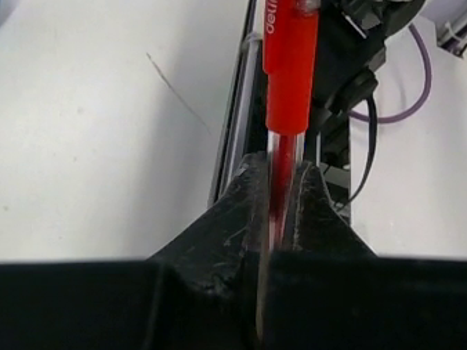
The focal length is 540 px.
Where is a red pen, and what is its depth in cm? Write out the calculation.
Location: (293, 4)
Edge pixels: (264, 35), (315, 39)
Size in the image = sqrt((315 - 264)^2 + (39 - 35)^2) = 51 px
True size: about 1.1 cm
Distance from the camera = focal length * true size / size in the image = 540 * 1.1 / 51 = 11.6 cm
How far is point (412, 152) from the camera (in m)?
0.61
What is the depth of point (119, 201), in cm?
40.7
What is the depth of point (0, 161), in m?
0.38
